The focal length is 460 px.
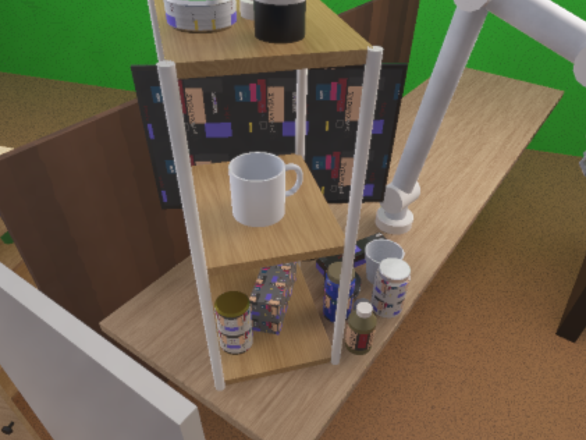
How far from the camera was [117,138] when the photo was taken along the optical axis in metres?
1.11

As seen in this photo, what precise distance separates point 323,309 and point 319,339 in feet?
0.25

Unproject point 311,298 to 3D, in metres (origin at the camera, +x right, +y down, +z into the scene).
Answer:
(0.041, 0.177, 1.023)

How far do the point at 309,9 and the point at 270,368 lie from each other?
0.61 m

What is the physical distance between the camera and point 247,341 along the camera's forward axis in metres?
0.89

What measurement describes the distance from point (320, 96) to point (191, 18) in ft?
1.49

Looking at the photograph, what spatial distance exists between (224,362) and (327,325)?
0.777ft

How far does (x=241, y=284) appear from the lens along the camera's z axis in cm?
105.5

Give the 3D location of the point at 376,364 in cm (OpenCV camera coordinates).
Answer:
(31.9, 54.9, 171.6)

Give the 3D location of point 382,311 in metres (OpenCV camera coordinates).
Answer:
(0.193, 0.198, 0.987)

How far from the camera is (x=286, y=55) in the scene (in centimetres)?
52.4

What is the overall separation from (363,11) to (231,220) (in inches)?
54.25

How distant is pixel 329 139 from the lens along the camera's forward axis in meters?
1.04

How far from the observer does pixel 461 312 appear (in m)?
1.93

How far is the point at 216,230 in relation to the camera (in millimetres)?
746

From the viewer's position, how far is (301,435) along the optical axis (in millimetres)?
784

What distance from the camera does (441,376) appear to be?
1.68 metres
